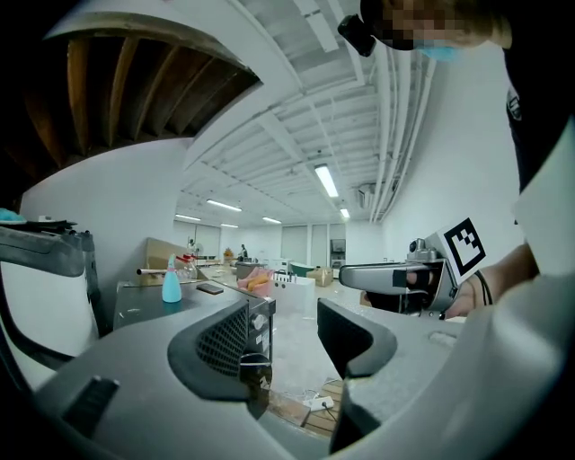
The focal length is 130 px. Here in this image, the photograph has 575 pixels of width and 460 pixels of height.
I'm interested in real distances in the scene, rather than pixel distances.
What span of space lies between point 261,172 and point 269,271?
7.776 ft

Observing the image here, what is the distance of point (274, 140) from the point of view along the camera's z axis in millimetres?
1812

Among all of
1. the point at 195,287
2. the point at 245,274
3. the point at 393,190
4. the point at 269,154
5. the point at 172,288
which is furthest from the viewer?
the point at 245,274

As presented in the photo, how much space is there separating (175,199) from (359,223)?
5501 mm

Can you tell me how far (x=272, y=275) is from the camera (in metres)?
3.349

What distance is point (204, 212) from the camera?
541.7 cm

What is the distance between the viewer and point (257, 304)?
566 mm

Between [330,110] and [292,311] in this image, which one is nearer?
[330,110]

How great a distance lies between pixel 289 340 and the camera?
1.768m

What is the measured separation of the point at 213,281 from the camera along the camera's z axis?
859 mm

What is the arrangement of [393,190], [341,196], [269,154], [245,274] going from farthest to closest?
[245,274] > [341,196] > [393,190] > [269,154]

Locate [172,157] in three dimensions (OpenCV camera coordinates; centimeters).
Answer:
(-147.1, -97.0, 134.7)

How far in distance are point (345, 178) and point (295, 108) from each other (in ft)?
6.327

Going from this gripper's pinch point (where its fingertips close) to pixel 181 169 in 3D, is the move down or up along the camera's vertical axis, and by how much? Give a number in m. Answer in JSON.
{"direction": "up", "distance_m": 0.911}

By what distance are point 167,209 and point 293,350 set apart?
2537mm

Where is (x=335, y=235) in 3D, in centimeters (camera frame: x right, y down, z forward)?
(202.1, 19.7, 513.4)

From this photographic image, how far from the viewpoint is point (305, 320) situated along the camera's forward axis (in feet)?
8.059

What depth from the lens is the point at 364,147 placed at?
1745 mm

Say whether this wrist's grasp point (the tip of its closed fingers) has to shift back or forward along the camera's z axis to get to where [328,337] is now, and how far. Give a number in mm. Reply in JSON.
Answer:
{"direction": "back", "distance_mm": 20}

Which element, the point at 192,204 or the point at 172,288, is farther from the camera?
the point at 192,204

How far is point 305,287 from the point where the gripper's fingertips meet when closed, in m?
3.201

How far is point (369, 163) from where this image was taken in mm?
2107

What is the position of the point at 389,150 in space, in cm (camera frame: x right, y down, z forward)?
(145.0, -111.3, 141.9)

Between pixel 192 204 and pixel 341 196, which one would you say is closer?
pixel 341 196

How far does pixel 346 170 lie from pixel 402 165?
1.067 m

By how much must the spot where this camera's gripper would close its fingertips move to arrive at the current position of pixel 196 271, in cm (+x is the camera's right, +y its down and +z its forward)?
(-80.3, 31.7, 95.5)

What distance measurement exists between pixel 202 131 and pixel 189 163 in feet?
2.570
